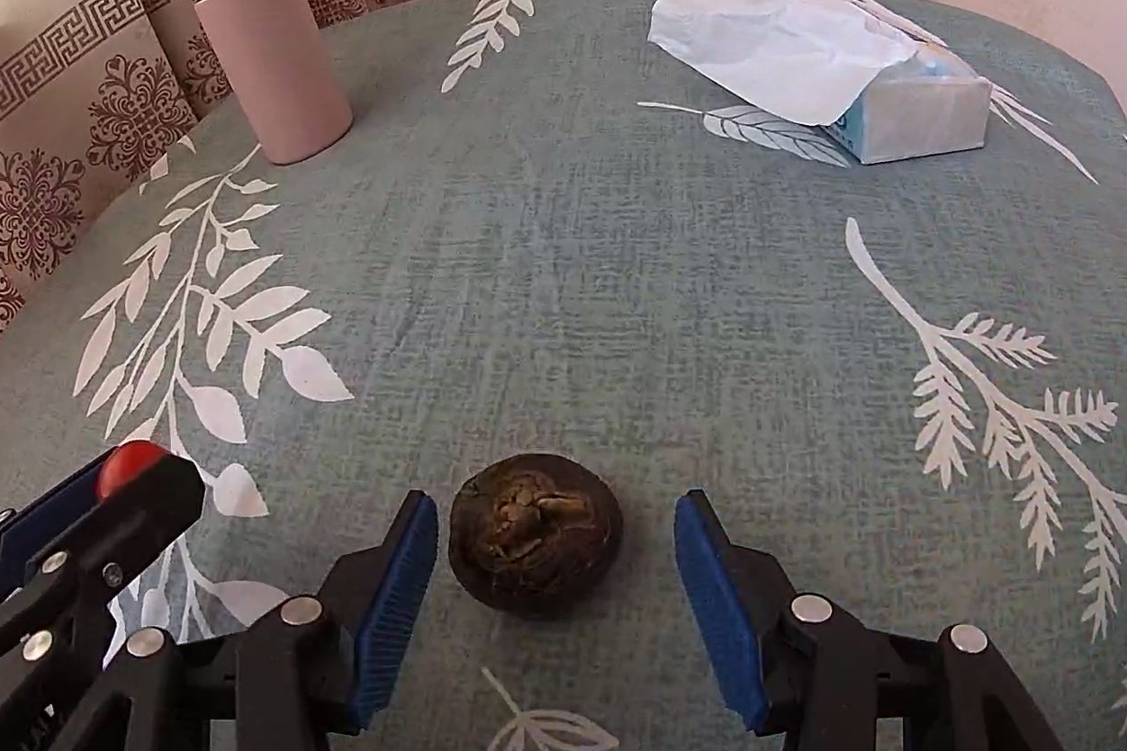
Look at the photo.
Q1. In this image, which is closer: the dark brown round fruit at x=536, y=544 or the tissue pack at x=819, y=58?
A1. That's the dark brown round fruit.

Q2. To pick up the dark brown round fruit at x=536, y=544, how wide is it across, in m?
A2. Close to 0.040 m.

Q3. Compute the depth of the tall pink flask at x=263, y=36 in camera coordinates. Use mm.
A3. Somewhere near 241 mm.

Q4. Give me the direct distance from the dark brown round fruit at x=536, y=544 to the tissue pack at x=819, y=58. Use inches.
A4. I get 8.4 in.

